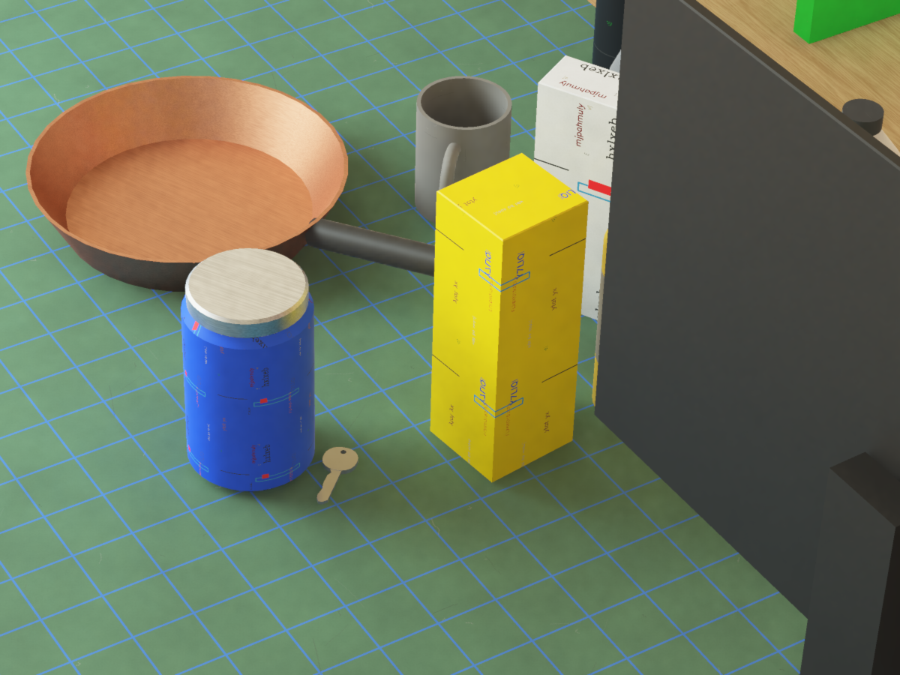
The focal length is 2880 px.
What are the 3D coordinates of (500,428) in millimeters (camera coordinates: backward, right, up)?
(-1921, 34, -61)

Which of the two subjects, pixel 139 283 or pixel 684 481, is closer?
pixel 684 481

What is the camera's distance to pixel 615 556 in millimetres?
1895

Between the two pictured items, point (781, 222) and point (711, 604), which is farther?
point (711, 604)

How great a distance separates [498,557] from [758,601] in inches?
6.78

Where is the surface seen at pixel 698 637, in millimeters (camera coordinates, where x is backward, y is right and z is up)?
(-1838, 159, -191)

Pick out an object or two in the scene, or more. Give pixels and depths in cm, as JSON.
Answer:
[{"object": "key", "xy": [337, 467], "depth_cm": 195.1}, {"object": "mug", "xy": [458, 134], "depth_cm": 211.7}]

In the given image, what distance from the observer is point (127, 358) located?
2.04m

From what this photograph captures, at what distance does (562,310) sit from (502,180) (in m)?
0.10

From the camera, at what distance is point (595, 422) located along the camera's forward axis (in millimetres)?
1999

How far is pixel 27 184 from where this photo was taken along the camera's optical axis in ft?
7.22

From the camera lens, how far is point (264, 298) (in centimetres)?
185.9

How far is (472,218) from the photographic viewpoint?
1837 millimetres

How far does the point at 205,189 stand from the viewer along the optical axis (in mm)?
2195

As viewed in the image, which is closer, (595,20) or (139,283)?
(139,283)

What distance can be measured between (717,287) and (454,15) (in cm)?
82.1

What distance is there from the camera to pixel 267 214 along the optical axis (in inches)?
85.52

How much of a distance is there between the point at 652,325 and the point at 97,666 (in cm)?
41.4
